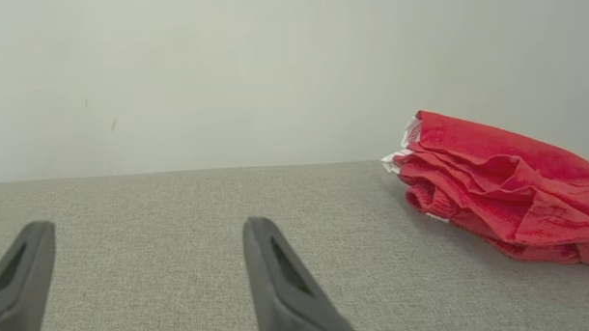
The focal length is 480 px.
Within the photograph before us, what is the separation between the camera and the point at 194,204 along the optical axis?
15.91 inches

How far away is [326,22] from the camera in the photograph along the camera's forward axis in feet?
2.048

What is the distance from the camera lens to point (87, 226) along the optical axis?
35.9 cm

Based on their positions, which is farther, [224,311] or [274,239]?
[224,311]

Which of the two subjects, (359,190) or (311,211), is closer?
(311,211)

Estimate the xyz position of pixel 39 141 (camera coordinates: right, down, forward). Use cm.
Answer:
(-36.2, -4.1, 61.2)

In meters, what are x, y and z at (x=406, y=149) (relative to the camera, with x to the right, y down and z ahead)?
(0.091, -0.013, 0.443)

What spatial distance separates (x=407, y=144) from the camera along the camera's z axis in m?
0.447

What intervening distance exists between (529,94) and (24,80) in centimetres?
66.3

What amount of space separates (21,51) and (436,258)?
0.545m

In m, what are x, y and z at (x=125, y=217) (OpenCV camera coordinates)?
(-0.143, 0.043, 0.378)

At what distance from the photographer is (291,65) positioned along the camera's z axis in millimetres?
636

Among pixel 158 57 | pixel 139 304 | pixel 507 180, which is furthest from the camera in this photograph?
pixel 158 57

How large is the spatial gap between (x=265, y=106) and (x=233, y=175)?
0.641 feet

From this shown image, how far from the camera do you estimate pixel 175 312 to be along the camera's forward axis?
0.276m

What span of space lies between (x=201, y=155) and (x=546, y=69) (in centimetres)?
44.8

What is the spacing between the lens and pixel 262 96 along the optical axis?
645 millimetres

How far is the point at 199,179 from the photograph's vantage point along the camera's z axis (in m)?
0.464

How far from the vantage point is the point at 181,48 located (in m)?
0.604

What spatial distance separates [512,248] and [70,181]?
391 mm

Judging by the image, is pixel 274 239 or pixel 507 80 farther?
pixel 507 80

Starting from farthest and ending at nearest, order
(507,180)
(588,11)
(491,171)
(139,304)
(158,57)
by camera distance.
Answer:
(588,11)
(158,57)
(491,171)
(507,180)
(139,304)

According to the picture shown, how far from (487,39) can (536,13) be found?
0.191 feet
